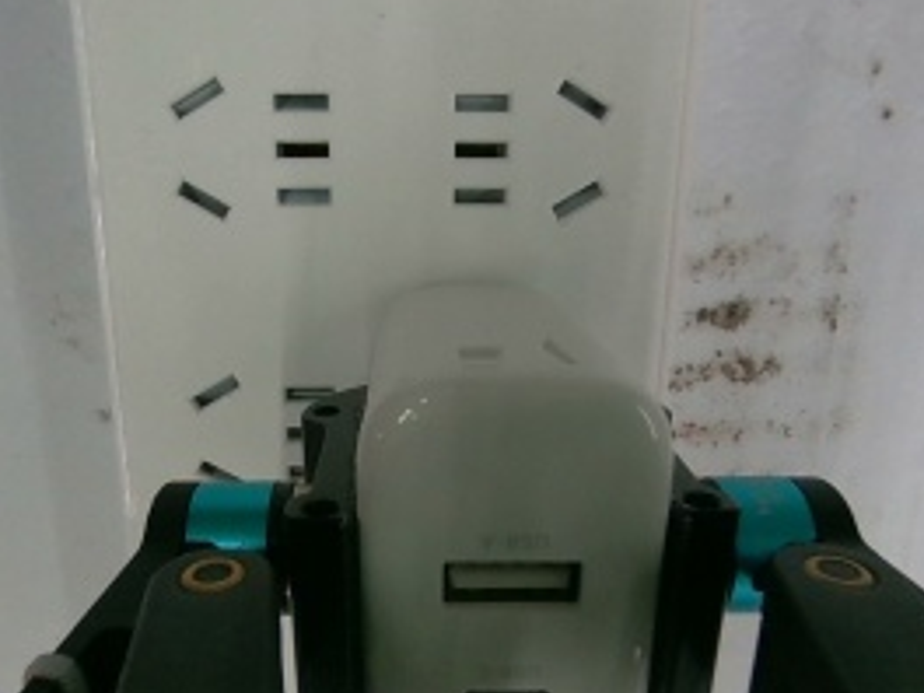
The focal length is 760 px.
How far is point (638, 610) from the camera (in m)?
0.08
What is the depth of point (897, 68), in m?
0.13
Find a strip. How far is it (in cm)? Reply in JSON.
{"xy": [393, 250], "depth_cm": 11.1}
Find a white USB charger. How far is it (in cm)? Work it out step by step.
Position in the image: (516, 460)
Endpoints: (362, 551), (663, 551)
Apparent size = 663 − 362 = 301 px
Real size ≈ 2.9 cm
Distance from the camera = focal length × real size / apparent size = 760 × 2.9 / 301 = 7.3 cm
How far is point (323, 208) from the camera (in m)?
0.11
